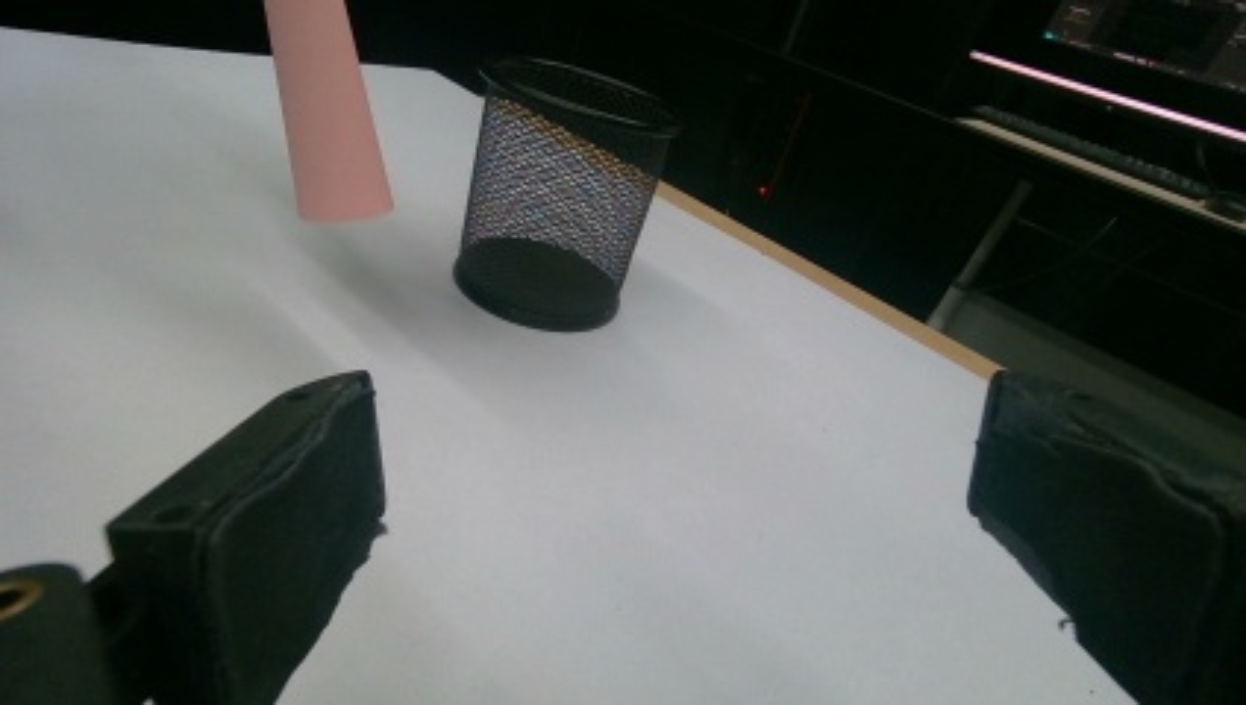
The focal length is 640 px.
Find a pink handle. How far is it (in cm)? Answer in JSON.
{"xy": [330, 130], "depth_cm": 20.0}
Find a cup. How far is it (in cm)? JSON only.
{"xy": [577, 133], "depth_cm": 24.6}
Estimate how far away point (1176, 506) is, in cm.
6.0
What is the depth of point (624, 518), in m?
0.21
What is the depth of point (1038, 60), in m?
1.34
